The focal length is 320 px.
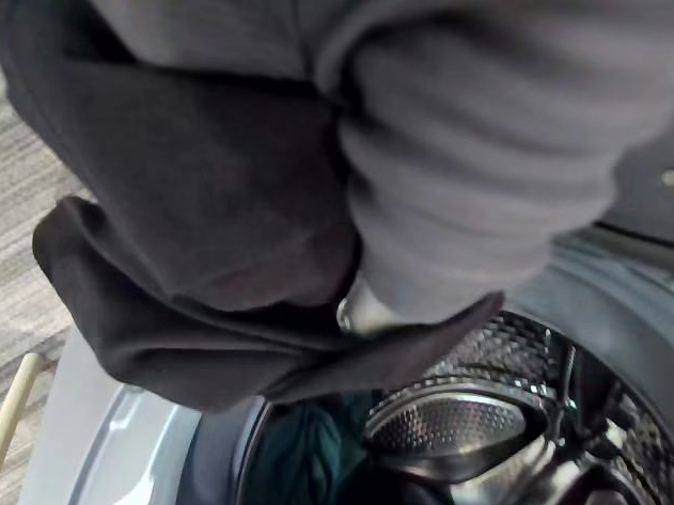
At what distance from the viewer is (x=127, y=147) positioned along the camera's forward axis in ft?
0.23

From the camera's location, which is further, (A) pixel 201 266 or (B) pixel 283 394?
(B) pixel 283 394

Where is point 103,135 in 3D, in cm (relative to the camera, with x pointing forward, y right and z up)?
(7.0, -4.9, 2.5)

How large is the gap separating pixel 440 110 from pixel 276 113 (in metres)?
0.04

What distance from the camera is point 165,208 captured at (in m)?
0.07

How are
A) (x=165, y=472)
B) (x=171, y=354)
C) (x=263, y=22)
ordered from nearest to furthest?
(x=263, y=22) < (x=171, y=354) < (x=165, y=472)

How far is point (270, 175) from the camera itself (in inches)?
2.87

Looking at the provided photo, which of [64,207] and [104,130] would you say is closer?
[104,130]

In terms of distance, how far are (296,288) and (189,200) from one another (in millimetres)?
32

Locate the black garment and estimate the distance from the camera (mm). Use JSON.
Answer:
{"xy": [208, 264], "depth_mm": 74}

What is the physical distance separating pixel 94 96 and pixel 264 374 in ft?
0.26

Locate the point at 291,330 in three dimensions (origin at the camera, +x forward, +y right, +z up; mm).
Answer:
(92, -13, -22)

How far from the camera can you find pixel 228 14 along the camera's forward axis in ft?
0.21

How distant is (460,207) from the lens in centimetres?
6.7

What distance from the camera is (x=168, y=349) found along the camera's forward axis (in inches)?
3.78

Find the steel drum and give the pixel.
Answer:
(464, 422)

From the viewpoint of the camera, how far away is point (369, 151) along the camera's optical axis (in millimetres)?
68

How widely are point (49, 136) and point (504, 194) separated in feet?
0.34

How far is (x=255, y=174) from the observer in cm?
7.2
